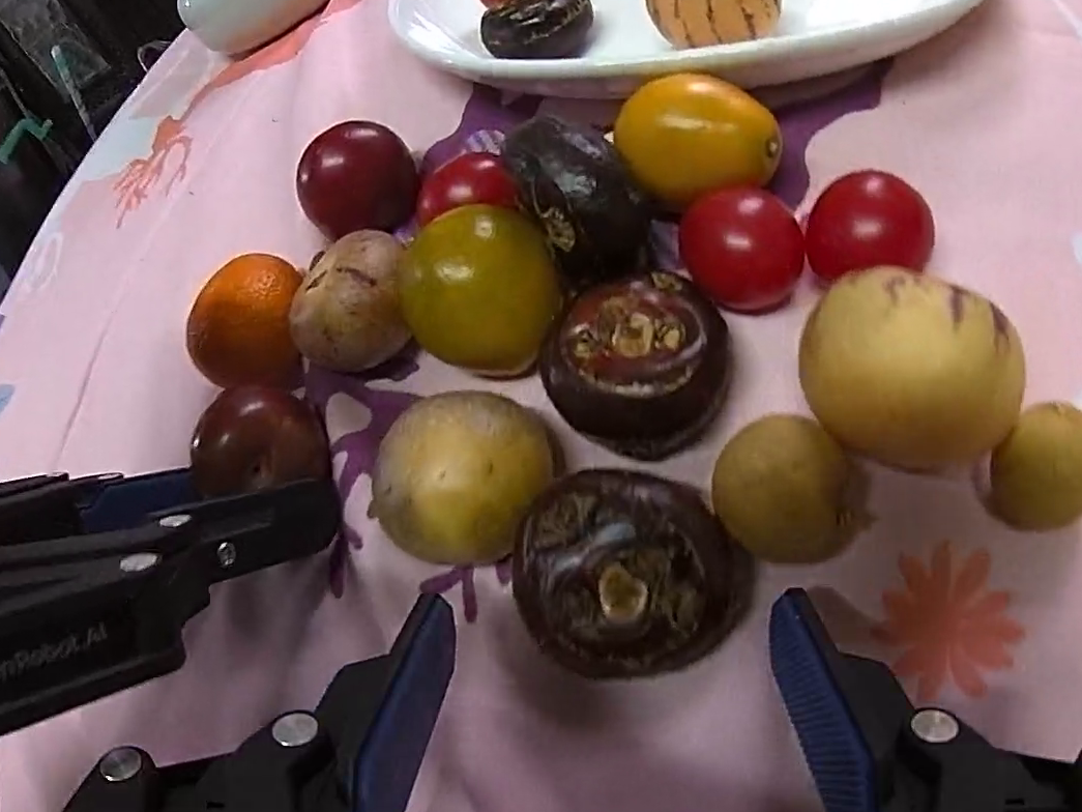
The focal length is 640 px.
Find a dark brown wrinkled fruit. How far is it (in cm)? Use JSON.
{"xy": [633, 580], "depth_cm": 11.5}
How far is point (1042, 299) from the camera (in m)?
0.130
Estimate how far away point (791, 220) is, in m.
0.135
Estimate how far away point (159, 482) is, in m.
0.145
